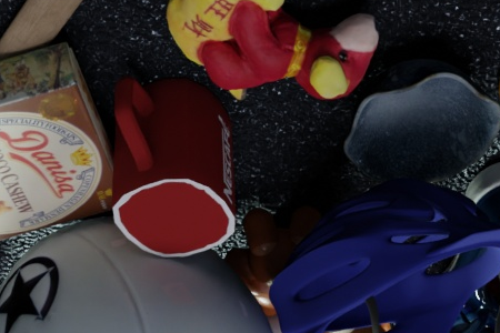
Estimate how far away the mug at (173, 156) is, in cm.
72.3
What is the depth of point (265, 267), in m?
0.854
